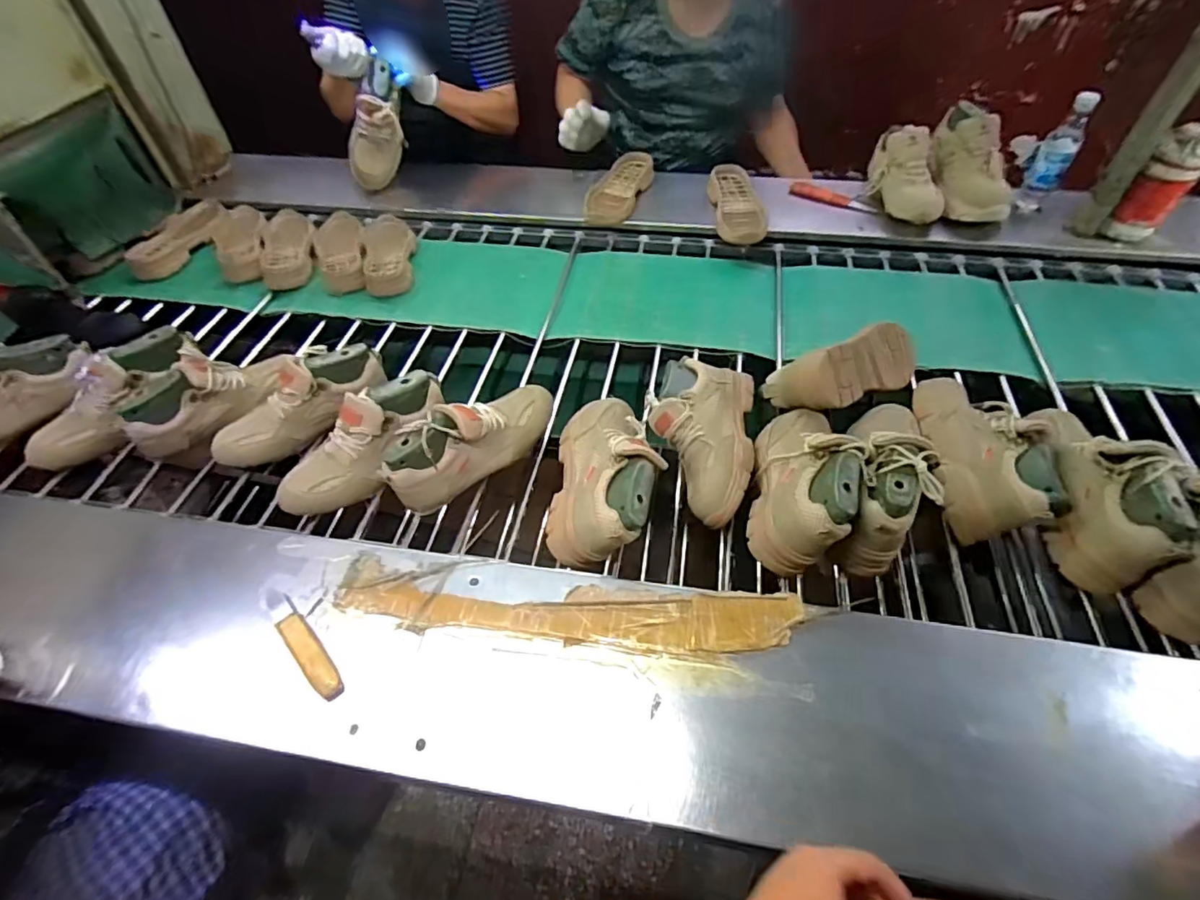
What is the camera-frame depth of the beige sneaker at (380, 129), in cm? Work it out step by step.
Opposite edges: (391, 65), (363, 190)
True span across the line of sight ~ 29.9 cm
Apparent span = sqrt((391 - 363)**2 + (190 - 65)**2) = 128 px
Focal length ~ 560 px
Depth = focal length * true span / apparent span = 560 * 29.9 / 128 = 130.8 cm
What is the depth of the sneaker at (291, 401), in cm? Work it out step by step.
Opposite edges: (225, 466), (365, 344)
True span across the line of sight ~ 28.0 cm
Apparent span = sqrt((365 - 225)**2 + (466 - 344)**2) = 186 px
Depth = focal length * true span / apparent span = 560 * 28.0 / 186 = 84.3 cm
